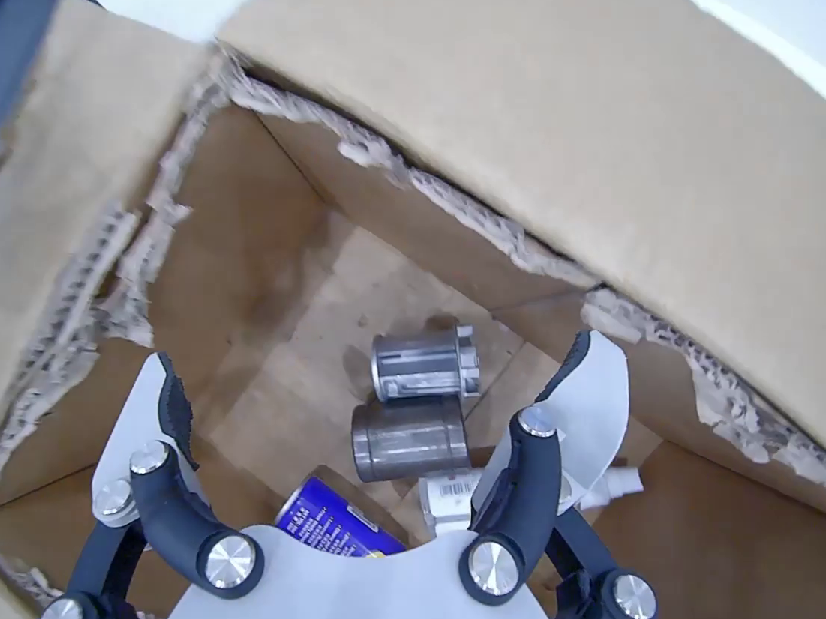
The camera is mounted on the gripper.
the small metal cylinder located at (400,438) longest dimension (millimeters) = 69
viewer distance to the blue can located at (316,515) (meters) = 0.229
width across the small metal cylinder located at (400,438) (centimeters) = 4.6
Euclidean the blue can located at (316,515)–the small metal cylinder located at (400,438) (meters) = 0.073
